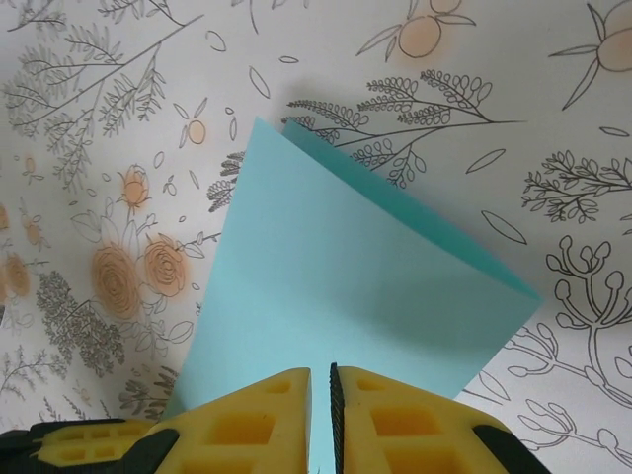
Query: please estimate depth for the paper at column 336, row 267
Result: 5.1 in
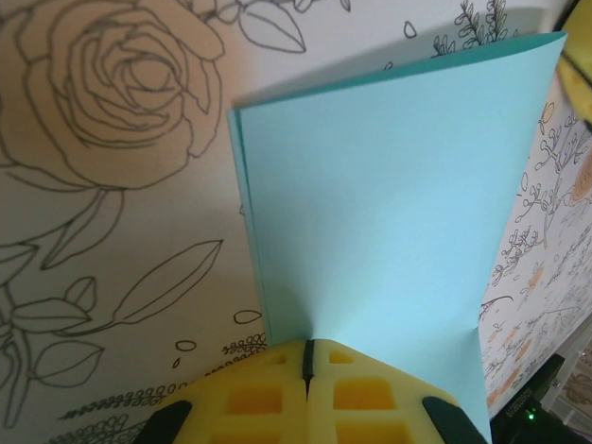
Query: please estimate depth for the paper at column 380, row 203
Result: 3.3 in
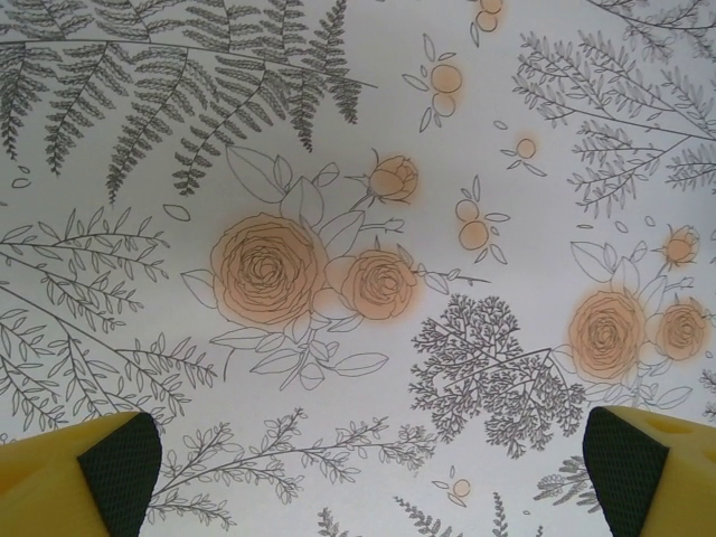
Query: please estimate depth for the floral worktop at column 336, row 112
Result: 6.2 in
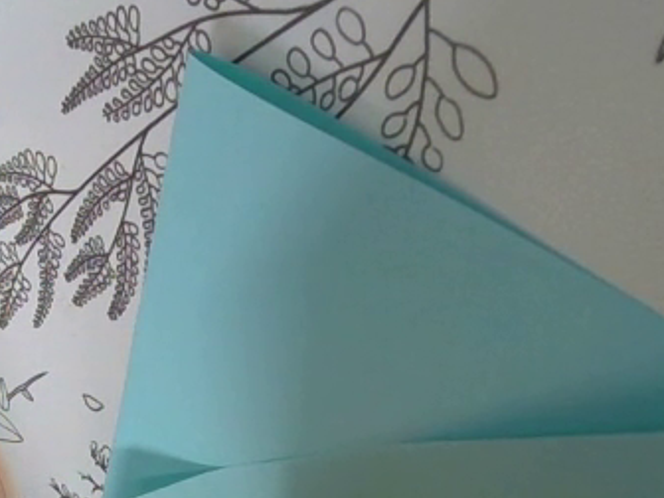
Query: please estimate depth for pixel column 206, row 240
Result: 3.2 in
